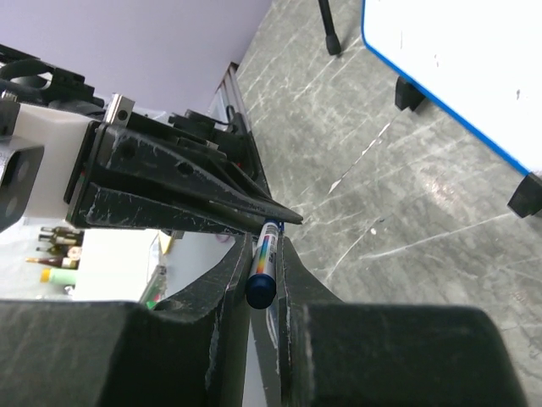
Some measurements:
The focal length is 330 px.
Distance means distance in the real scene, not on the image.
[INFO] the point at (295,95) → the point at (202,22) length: 35.8 cm
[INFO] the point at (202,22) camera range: 73.2 cm
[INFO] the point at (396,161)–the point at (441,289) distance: 13.0 cm
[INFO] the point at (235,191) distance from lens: 20.5 cm
